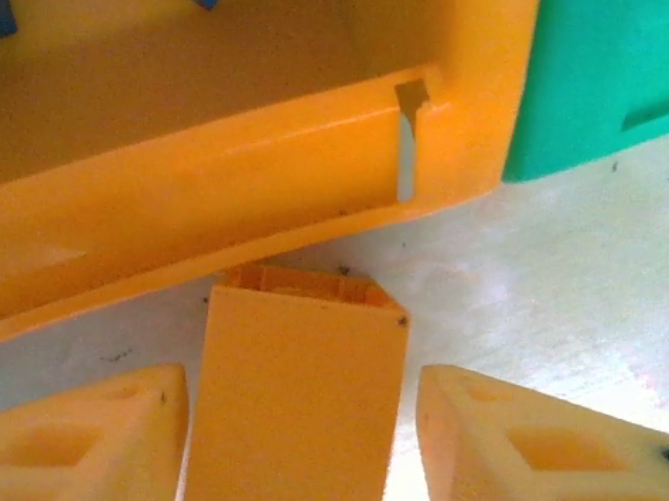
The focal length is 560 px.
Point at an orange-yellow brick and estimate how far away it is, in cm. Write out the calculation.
Position in the image: (296, 425)
Edge pixels: (198, 390), (396, 414)
Size in the image = √((396 - 198)² + (414 - 390)²) = 199 px
Real size ≈ 3.1 cm
Distance from the camera = focal length × real size / size in the image = 560 × 3.1 / 199 = 8.7 cm
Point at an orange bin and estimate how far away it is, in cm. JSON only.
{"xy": [128, 228], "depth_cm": 7.7}
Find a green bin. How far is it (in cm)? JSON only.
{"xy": [579, 57], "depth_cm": 7.0}
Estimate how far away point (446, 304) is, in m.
0.119
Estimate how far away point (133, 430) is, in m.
0.068
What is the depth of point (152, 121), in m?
0.113
